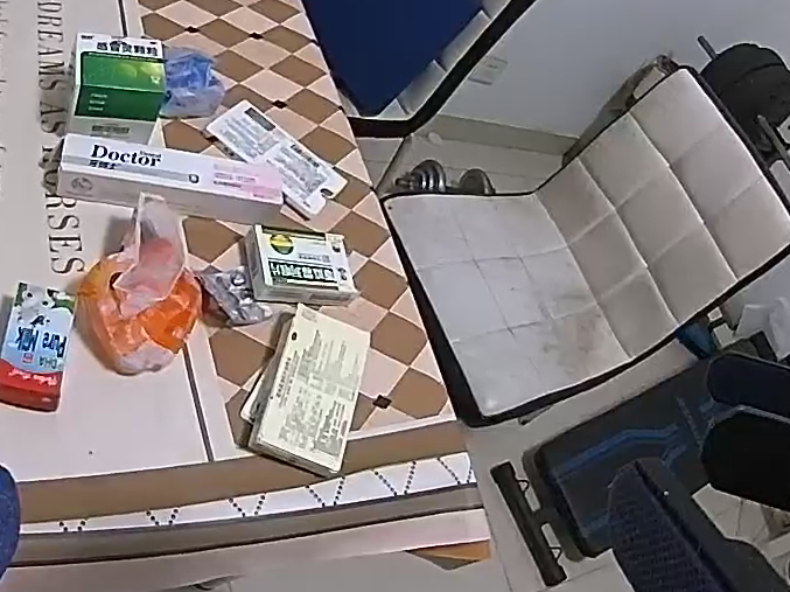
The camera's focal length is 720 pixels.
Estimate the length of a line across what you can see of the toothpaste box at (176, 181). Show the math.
Physical size ≈ 21.4 cm
Edges: (59, 164), (284, 197)
Size in the image = √((284 - 59)² + (197 - 164)²) = 227 px
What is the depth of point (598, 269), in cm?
131.7
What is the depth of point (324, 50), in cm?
138.1
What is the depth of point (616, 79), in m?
2.121
